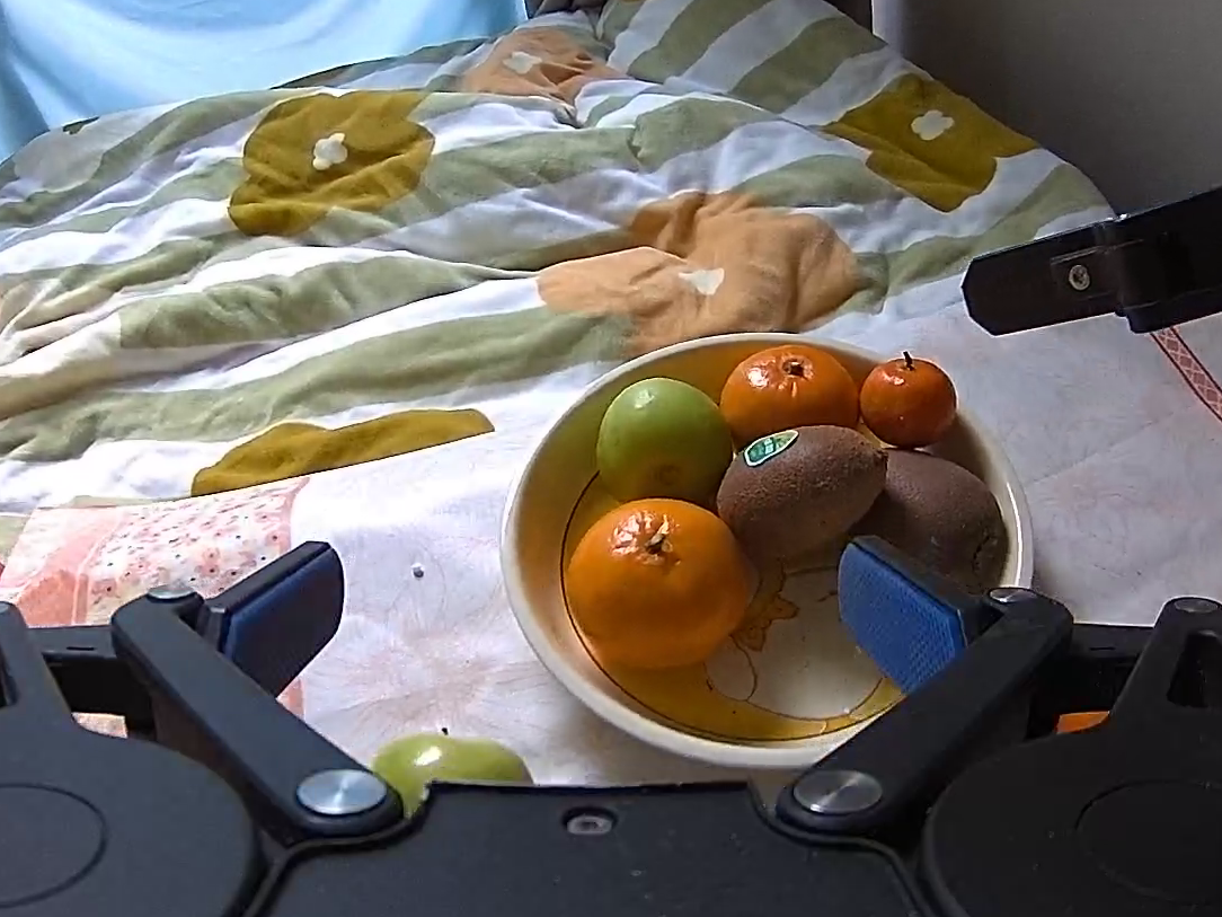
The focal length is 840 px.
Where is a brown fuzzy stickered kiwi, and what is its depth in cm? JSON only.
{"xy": [794, 491], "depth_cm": 28.0}
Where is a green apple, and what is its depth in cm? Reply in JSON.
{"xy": [662, 440], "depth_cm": 31.6}
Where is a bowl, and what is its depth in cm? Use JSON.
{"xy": [781, 694], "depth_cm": 27.6}
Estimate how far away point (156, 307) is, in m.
0.77
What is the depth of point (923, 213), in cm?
78.5
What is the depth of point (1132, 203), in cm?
93.3
